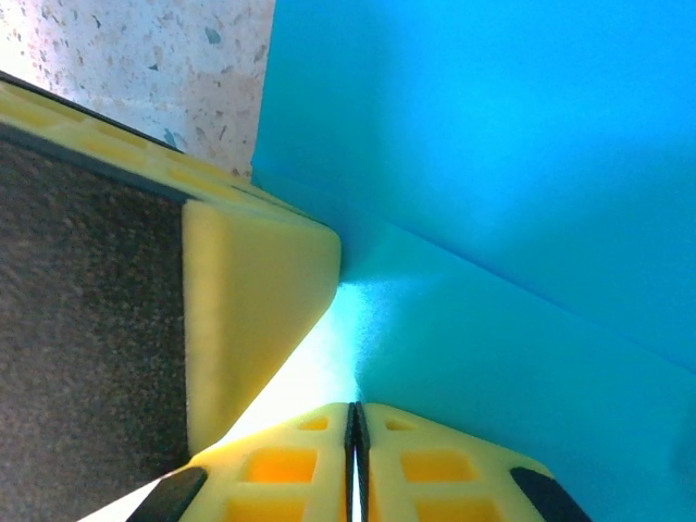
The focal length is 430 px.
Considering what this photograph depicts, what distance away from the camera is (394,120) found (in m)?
0.071

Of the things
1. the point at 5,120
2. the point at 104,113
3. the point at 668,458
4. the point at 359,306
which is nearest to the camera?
the point at 5,120

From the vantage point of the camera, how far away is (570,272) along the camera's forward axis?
6.3 centimetres

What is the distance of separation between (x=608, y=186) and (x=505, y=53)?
2.3 cm

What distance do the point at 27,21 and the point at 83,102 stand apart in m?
0.028

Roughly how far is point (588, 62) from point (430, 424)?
61 millimetres

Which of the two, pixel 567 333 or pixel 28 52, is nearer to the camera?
pixel 567 333

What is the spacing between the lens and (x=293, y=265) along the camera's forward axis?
0.064m

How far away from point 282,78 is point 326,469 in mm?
68

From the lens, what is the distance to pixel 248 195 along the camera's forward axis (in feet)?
0.226

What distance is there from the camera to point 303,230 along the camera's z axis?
65 mm

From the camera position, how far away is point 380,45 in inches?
2.71

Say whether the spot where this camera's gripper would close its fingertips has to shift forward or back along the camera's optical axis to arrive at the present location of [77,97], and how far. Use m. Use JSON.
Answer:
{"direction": "forward", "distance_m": 0.021}

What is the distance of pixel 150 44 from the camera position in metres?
0.095

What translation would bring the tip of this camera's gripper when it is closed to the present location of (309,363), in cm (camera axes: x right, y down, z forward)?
(-1.1, -1.2, 0.5)

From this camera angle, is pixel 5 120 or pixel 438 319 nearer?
pixel 5 120

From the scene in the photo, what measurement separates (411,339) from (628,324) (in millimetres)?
35

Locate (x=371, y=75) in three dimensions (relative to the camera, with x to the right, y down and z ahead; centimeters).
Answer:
(0.4, -3.2, 7.1)

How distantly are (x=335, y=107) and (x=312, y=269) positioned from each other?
30mm

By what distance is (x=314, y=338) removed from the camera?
9.5cm

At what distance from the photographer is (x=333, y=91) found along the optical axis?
7.5 cm

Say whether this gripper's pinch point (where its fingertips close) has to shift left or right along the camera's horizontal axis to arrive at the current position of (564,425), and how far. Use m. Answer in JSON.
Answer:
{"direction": "right", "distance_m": 0.035}

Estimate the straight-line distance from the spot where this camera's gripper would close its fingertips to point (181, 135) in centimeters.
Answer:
7.7

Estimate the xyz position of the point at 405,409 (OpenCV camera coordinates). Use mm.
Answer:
(11, 29, 86)

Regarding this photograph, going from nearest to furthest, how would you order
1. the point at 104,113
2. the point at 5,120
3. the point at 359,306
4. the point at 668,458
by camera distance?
the point at 5,120 < the point at 668,458 < the point at 359,306 < the point at 104,113

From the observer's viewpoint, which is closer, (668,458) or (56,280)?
(56,280)

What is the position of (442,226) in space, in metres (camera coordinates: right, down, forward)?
(0.016, -0.007, 0.072)
